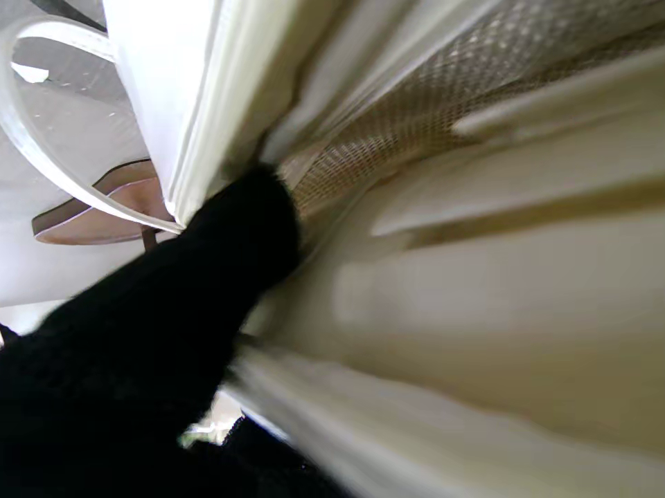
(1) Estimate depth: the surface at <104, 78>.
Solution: 19.6 centimetres
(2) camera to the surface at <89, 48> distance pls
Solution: 16.6 centimetres
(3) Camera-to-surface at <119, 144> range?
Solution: 26.4 centimetres
